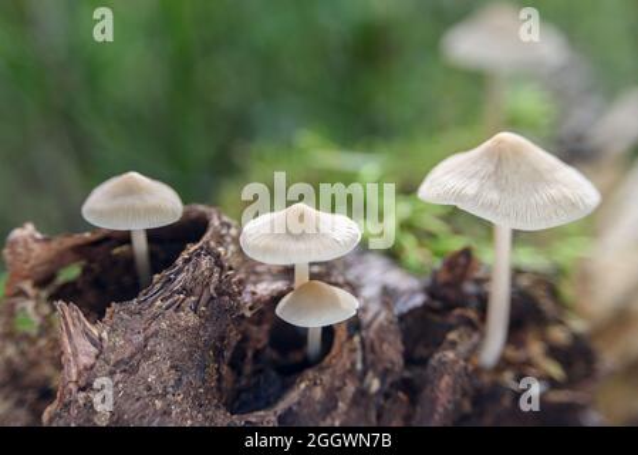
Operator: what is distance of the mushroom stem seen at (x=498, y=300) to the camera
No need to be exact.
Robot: roughly 200 mm
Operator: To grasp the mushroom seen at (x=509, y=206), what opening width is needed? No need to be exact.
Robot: roughly 28 mm
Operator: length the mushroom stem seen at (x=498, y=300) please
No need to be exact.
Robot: roughly 27 mm
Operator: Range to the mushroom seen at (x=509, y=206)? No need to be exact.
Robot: roughly 174 mm
